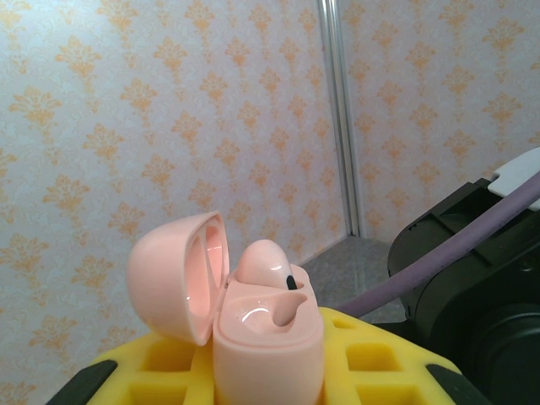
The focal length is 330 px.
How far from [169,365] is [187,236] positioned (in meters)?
0.029

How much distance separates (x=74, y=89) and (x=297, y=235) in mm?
533

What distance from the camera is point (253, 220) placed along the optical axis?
27.69 inches

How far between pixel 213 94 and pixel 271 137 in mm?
161

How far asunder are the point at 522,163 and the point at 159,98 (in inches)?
20.64

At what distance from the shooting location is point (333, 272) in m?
0.699

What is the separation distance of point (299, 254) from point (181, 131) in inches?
15.88

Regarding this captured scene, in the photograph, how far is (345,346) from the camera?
0.066m

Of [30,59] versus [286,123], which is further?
[286,123]

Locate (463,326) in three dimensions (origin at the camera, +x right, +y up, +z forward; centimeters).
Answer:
(7.0, -4.4, 11.7)

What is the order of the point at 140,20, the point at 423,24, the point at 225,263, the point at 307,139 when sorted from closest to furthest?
the point at 225,263, the point at 140,20, the point at 423,24, the point at 307,139

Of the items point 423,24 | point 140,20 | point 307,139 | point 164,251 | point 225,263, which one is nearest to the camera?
point 164,251

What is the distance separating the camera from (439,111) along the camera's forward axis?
678mm

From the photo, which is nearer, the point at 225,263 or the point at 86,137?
the point at 225,263

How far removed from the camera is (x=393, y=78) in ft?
2.379

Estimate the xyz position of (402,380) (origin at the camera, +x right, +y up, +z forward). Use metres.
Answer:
(0.024, -0.030, 0.056)

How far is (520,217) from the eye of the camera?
122 millimetres

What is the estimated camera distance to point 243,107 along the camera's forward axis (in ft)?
2.178

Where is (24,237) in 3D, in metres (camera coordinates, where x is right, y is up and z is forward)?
(-0.328, -0.046, 0.445)

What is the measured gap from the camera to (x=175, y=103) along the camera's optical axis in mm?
570

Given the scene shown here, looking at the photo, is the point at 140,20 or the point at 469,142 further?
the point at 469,142

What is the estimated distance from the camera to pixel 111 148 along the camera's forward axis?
51.0cm

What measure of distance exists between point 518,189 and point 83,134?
521 mm
